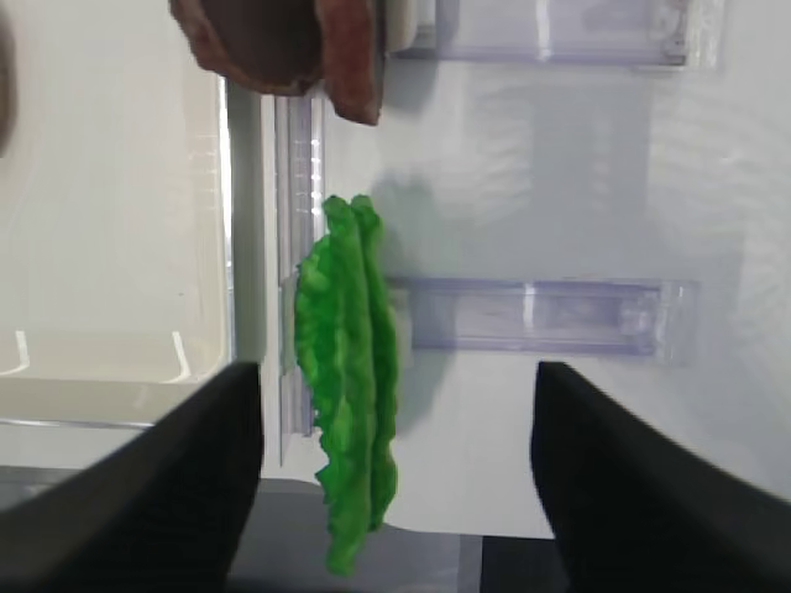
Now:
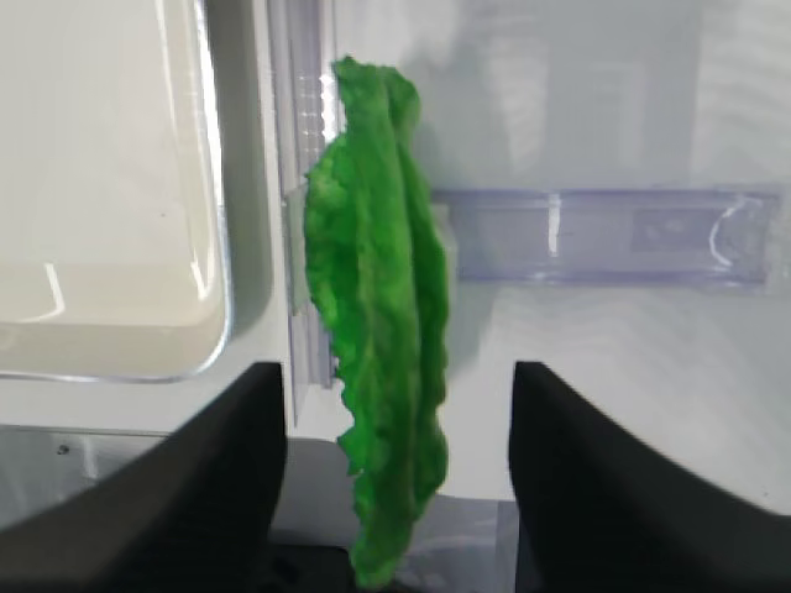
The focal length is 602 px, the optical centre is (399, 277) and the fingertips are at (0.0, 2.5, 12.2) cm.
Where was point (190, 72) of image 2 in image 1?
[213, 190]
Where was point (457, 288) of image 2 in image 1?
[413, 354]
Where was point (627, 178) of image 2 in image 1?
[544, 272]
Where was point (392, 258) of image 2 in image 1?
[358, 340]
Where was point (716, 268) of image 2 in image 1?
[617, 342]
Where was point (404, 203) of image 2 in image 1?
[368, 301]
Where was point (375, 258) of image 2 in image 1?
[347, 338]
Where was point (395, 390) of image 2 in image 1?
[357, 424]
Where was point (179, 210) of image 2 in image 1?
[194, 290]
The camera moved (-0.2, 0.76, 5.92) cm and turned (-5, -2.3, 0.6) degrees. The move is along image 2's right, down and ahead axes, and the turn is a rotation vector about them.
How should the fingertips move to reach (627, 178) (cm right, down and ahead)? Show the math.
Match in image 1: (544, 272)
Lens distortion: small
Without the rotation = (544, 272) rotated by (5, 2.3, -0.6) degrees = (570, 217)
Parallax in x = 570 - 627 = -57 px
Pixels from centre = 570 - 399 = 171 px
Depth = (focal length · move right - pixels from centre · move ahead) / parallax = (602 · (-0.2) - 171 · 5.92) / (-57) = (-120.4 - 1012.32) / (-57) = -1132.72 / (-57) = 19.9 cm
Right of the camera = (x - centre x) · depth / focal length = (627 - 399) · 19.9 / 602 = 7.5 cm
Down from the camera = (y - centre y) · depth / focal length = (178 - 277) · 19.9 / 602 = -3.3 cm
Offset = (right, down, depth) - fingertips = (7.5, -3.3, 19.9) - (0.0, 2.5, 12.2) = (7.5, -5.8, 7.7) cm
If I closed now, would that point be between the fingertips? no
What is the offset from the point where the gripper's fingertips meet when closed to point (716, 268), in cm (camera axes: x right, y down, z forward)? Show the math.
Match in image 1: (617, 342)
Lens distortion: small
Without the rotation = (617, 342) rotated by (5, 2.3, -0.6) degrees = (644, 287)
Parallax in x = 644 - 716 = -72 px
Pixels from centre = 644 - 399 = 245 px
Depth = (focal length · move right - pixels from centre · move ahead) / parallax = (602 · (-0.2) - 245 · 5.92) / (-72) = (-120.4 - 1450.4) / (-72) = -1570.8 / (-72) = 21.8 cm
Right of the camera = (x - centre x) · depth / focal length = (716 - 399) · 21.8 / 602 = 11.5 cm
Down from the camera = (y - centre y) · depth / focal length = (268 - 277) · 21.8 / 602 = -0.3 cm
Offset = (right, down, depth) - fingertips = (11.5, -0.3, 21.8) - (0.0, 2.5, 12.2) = (11.5, -2.8, 9.6) cm
If I closed now, would that point be between the fingertips? no
